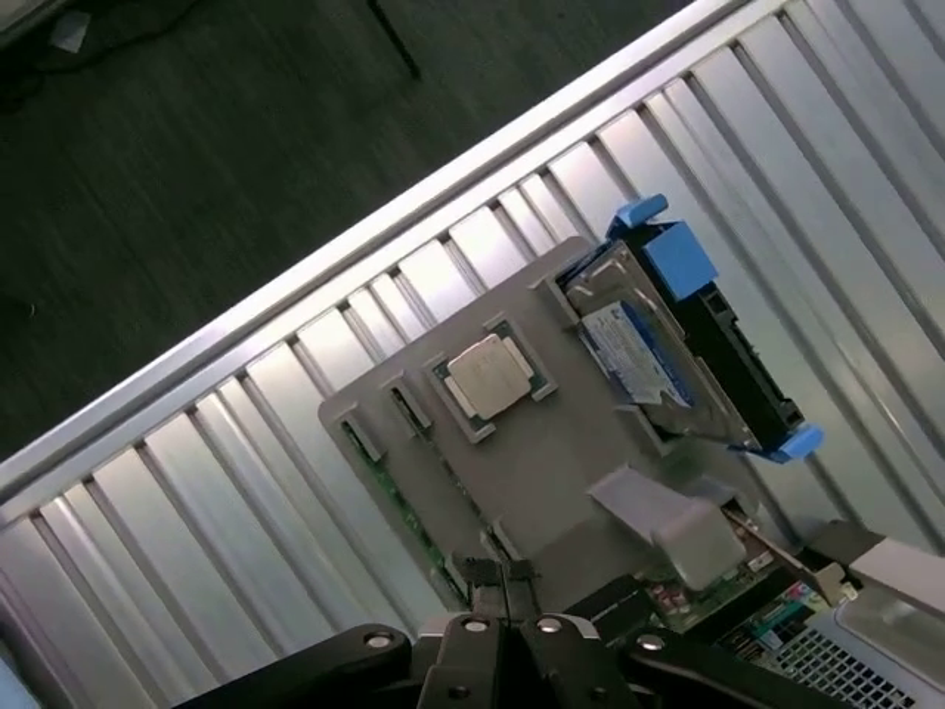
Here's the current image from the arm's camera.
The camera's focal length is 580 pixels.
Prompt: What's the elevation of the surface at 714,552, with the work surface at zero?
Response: ~0.145 metres

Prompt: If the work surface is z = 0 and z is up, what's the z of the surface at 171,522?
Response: ~0.000 metres

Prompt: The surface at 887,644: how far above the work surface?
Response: ~0.095 metres

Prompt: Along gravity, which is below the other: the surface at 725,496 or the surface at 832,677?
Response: The surface at 725,496

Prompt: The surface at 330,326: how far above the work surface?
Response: ~0.000 metres

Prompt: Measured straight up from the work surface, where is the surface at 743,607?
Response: ~0.017 metres

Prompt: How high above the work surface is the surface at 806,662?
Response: ~0.077 metres

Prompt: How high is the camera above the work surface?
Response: ~0.382 metres

